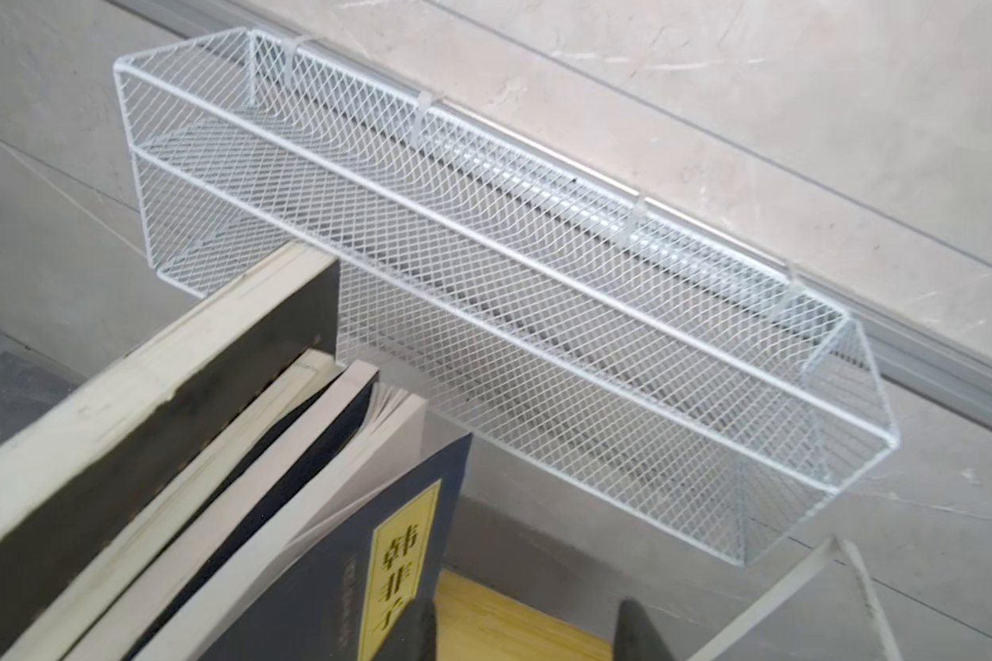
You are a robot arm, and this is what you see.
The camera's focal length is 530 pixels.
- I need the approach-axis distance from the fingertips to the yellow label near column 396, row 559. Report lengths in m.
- 0.077 m
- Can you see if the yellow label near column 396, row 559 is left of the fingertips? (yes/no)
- yes
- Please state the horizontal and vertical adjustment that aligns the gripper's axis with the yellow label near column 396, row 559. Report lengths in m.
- left: 0.051 m; down: 0.076 m
